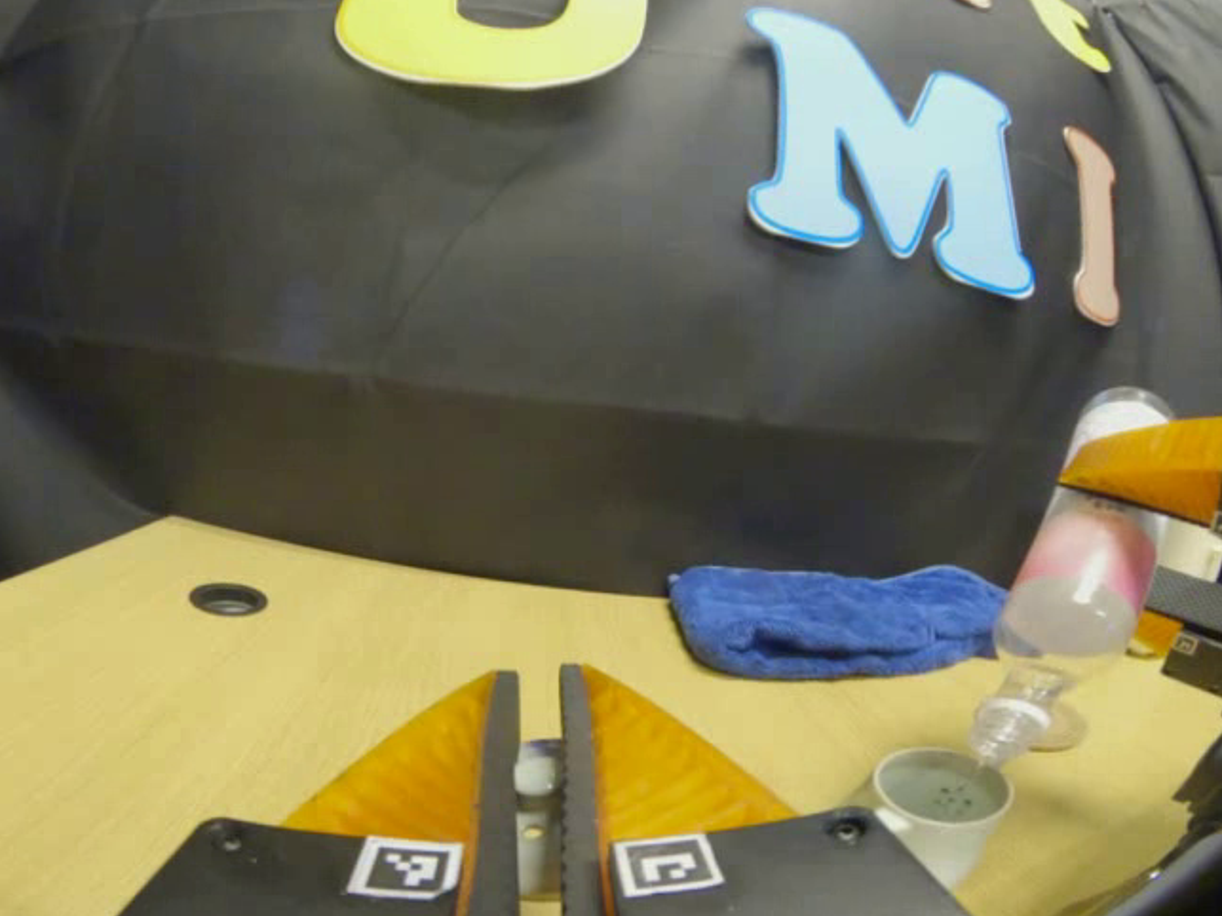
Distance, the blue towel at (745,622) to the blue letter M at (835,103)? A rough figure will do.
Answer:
Approx. 573mm
